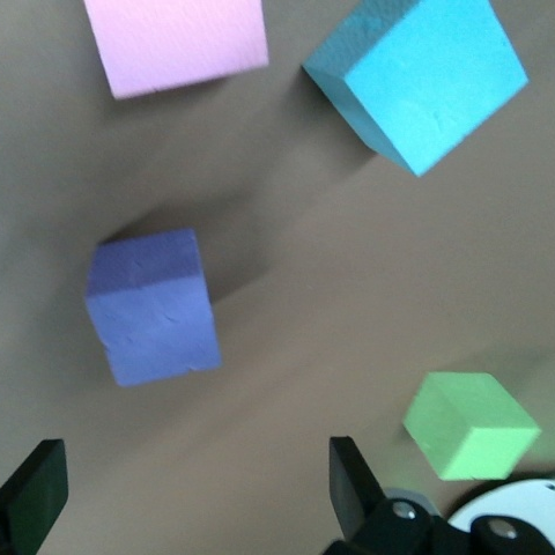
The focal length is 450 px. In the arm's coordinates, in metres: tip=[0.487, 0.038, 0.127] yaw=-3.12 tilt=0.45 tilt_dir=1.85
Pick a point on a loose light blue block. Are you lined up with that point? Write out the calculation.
Loose light blue block: at (416, 80)
Where the gripper would land: (187, 319)
Error right in the picture ≈ 0.098 m
Error up in the picture ≈ 0.110 m
Picture right, in the arm's axes = (cos(yaw), sin(yaw)) = (cos(-3.12), sin(-3.12)) = (-1.000, -0.022)
Picture up, in the arm's axes = (-sin(yaw), cos(yaw)) = (0.022, -1.000)
Move = error right × picture right + error up × picture up = 0.098 × (-1.000, -0.022) + 0.110 × (0.022, -1.000) = (-0.096, -0.112) m
Target = tip + move = (0.487, 0.038) + (-0.096, -0.112) = (0.391, -0.074) m
Distance to move = √((-0.096)² + (-0.112)²) = 0.148 m
Lined up (within 0.02 m)? 0.148 ≥ 0.02, so no
